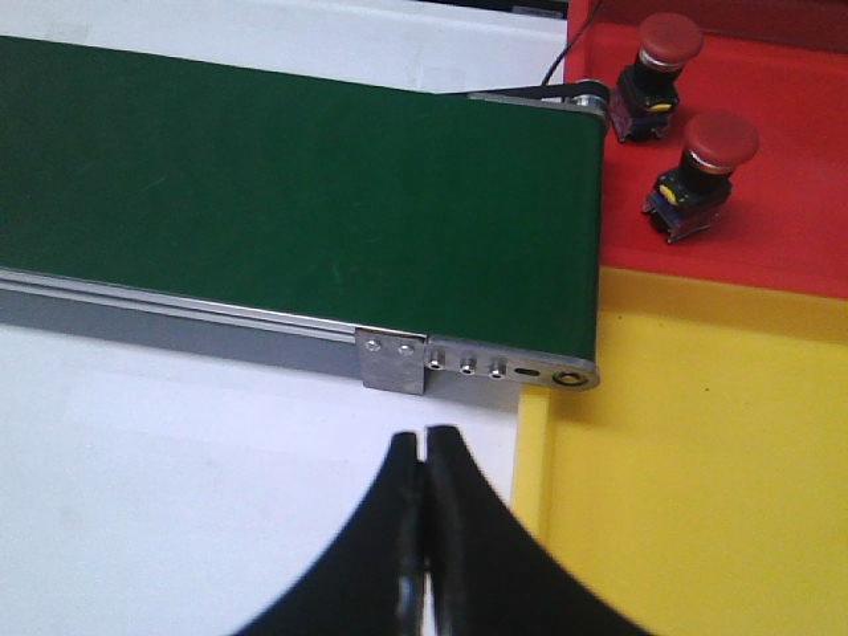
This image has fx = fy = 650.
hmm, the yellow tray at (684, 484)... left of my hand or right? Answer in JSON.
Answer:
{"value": "right"}
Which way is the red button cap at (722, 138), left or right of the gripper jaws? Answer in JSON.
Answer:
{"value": "right"}
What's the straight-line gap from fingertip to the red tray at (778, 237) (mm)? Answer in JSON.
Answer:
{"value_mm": 374}
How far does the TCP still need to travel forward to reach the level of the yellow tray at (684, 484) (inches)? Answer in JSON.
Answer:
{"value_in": 7.3}
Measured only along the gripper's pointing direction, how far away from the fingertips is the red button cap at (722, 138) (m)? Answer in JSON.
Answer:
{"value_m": 0.257}
